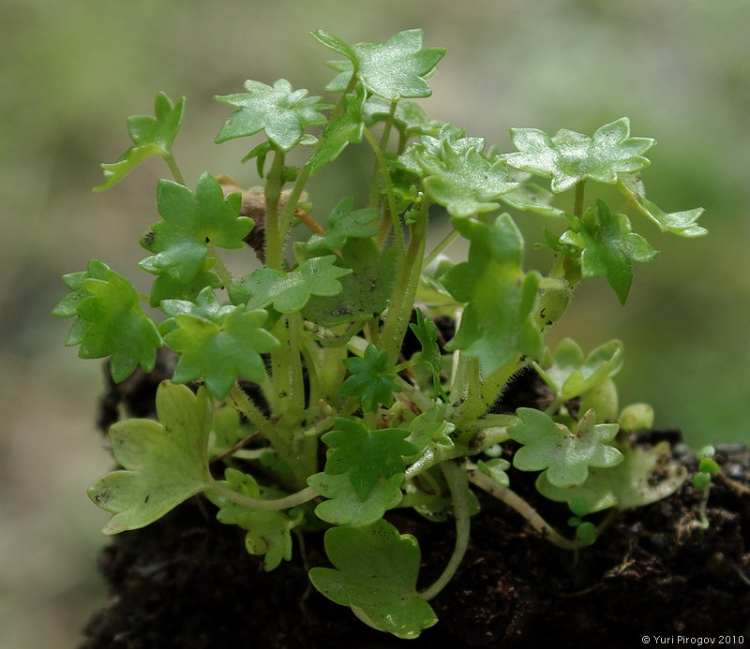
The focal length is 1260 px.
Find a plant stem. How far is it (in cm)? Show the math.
Pixel: (404, 289)
Endpoints: (389, 361), (425, 201)
Span in the image = sqrt((425 - 389)^2 + (361 - 201)^2) = 164 px
Actual span: about 1.7 cm
Depth = focal length * actual span / span in the image = 1260 * 1.7 / 164 = 13.1 cm
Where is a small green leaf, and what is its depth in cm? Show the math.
Pixel: (495, 295)
Endpoints: (486, 224), (501, 366)
Span in the image = sqrt((501 - 486)^2 + (366 - 224)^2) = 143 px
Actual span: about 1.3 cm
Depth = focal length * actual span / span in the image = 1260 * 1.3 / 143 = 11.5 cm
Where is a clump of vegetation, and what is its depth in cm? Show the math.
Pixel: (373, 330)
Endpoints: (68, 344), (701, 231)
Span in the image = sqrt((701 - 68)^2 + (344 - 231)^2) = 643 px
Actual span: about 6.4 cm
Depth = focal length * actual span / span in the image = 1260 * 6.4 / 643 = 12.5 cm
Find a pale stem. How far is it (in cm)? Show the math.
Pixel: (460, 525)
Endpoints: (434, 597), (462, 466)
Span in the image = sqrt((462 - 434)^2 + (597 - 466)^2) = 134 px
Actual span: about 1.4 cm
Depth = focal length * actual span / span in the image = 1260 * 1.4 / 134 = 13.2 cm
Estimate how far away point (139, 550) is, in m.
0.152
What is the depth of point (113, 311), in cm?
11.8
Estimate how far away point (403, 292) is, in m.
0.128
